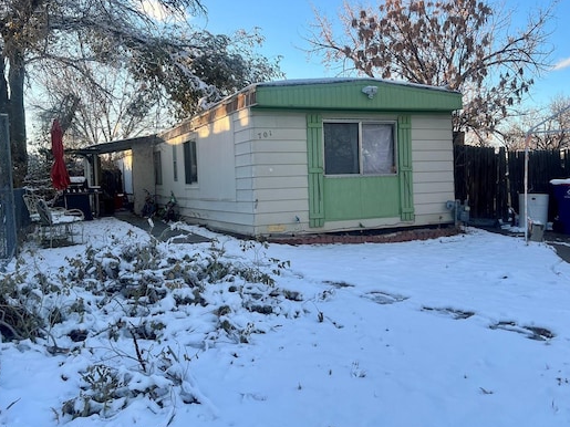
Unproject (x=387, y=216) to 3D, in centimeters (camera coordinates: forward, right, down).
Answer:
(843, 187, 5)

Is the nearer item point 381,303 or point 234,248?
point 381,303

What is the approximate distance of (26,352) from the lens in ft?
10.5

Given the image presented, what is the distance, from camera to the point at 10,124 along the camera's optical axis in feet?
34.5

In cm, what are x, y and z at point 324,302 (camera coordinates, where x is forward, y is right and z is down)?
(438, 37, 83)

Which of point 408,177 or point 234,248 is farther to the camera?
point 408,177

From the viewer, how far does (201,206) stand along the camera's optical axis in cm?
1015

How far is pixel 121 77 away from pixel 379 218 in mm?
11453

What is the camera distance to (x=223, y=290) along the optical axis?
444 cm

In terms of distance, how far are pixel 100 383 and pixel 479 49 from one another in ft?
44.8

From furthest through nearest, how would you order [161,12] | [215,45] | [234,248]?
1. [215,45]
2. [161,12]
3. [234,248]

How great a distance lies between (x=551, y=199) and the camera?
31.7 feet

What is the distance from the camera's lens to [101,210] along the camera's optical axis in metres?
14.6

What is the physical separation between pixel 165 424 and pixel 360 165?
20.9ft

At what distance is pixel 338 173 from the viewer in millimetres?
8111

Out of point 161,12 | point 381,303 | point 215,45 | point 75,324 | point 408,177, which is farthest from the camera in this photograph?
point 215,45

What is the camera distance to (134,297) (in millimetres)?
4215

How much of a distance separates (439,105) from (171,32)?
8796mm

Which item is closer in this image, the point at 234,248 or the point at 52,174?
the point at 234,248

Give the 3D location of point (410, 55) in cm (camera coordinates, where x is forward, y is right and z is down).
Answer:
(1387, 380, -479)

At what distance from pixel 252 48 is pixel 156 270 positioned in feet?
41.6

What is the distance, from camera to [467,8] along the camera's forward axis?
13.1m

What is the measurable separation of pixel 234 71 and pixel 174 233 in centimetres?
748
